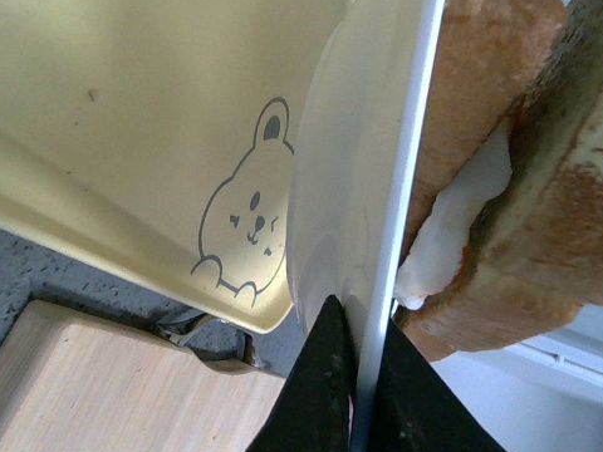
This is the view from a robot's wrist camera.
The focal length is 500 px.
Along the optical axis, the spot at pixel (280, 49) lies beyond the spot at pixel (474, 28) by 0.124 metres.
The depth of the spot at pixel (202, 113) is 0.168 metres.
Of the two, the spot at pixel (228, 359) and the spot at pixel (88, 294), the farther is the spot at pixel (228, 359).
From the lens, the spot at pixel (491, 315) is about 0.105 metres away.
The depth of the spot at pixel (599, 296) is 0.088 metres.
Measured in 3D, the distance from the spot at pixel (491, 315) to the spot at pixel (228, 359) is 0.180 metres.
